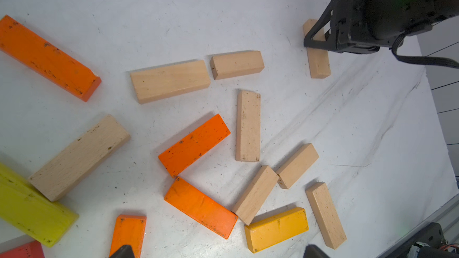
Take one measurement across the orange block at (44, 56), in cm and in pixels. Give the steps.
Actual size ≈ 2.9 cm
Edges: (35, 71), (52, 44)
Apparent size = √((52 − 35)² + (71 − 44)²) = 32 px
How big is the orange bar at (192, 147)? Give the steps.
Actual size ≈ 8.8 cm
Edges: (165, 167), (225, 124)
Apparent size = √((225 − 165)² + (167 − 124)²) = 74 px
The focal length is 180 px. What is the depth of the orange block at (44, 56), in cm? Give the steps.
Depth = focal length × actual size / apparent size = 180 × 2.9 / 32 = 16.3 cm
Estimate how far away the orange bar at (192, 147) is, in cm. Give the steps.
Depth = focal length × actual size / apparent size = 180 × 8.8 / 74 = 21.4 cm
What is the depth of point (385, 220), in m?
0.322
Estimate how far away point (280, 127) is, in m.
0.267
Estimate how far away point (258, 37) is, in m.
0.268
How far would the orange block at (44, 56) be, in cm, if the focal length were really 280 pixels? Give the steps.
Depth = focal length × actual size / apparent size = 280 × 2.9 / 32 = 25.4 cm
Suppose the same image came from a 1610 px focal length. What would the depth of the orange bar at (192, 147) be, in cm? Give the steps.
Depth = focal length × actual size / apparent size = 1610 × 8.8 / 74 = 191.5 cm
